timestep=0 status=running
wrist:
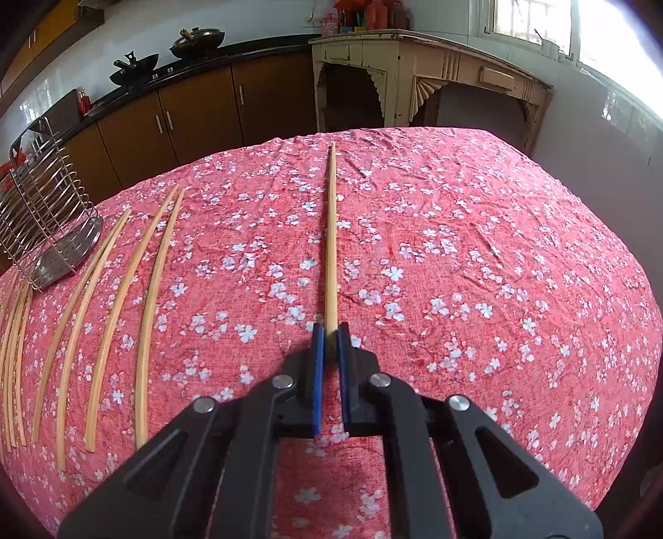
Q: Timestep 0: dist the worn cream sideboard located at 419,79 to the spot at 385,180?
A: 47.6 cm.
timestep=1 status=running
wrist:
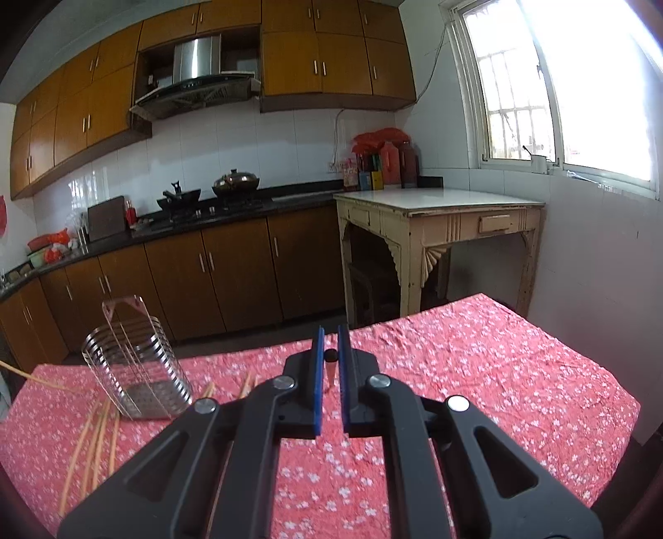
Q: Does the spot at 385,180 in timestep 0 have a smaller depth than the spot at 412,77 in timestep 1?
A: Yes.
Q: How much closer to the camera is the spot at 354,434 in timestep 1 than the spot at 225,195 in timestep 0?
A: 14.5 cm.
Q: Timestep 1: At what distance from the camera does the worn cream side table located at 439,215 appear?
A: 67.2 cm.
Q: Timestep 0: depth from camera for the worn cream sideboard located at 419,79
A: 46.2 cm.
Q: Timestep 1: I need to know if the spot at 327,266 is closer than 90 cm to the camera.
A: No.
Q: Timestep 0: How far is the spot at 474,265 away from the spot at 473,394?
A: 8.8 cm.
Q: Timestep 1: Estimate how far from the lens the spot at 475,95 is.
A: 106.5 cm.
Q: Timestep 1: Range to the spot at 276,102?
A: 137.3 cm.
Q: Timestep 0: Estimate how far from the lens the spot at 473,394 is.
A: 10.1 cm.
